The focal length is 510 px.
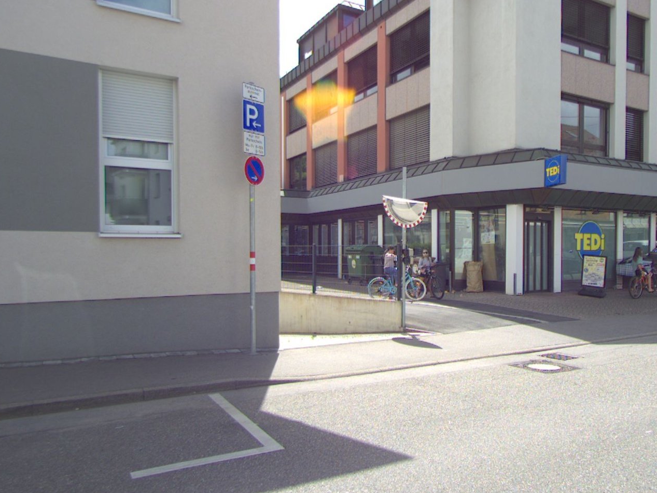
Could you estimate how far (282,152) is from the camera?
27983 mm

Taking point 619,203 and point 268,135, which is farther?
point 619,203

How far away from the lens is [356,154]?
2134 centimetres

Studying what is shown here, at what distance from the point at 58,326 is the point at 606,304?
40.1ft

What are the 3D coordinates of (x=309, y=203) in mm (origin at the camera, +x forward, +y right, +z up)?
(24136, -836, 1917)

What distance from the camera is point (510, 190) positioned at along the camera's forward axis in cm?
1421

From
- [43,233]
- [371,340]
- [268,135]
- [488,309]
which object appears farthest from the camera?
[488,309]

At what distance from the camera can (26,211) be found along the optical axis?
6538 millimetres

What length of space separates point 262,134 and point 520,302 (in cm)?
824

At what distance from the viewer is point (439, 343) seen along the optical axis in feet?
26.8

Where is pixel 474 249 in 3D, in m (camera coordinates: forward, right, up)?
(15.97, 4.63, -0.09)

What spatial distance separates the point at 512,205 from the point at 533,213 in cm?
87

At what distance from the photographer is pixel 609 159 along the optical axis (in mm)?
15163

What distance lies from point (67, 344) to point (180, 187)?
8.10ft

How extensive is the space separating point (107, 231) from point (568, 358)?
669cm

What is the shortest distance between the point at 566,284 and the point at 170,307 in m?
12.7

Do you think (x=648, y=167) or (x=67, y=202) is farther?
(x=648, y=167)

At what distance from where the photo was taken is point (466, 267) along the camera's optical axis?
15.6 m

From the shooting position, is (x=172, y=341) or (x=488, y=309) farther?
(x=488, y=309)

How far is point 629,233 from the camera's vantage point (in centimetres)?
1711

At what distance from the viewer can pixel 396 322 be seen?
10.1 metres

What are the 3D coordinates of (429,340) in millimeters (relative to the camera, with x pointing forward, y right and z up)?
(8525, 1722, -1524)

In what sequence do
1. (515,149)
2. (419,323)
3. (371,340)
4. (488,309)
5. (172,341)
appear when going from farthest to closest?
(515,149)
(488,309)
(419,323)
(371,340)
(172,341)
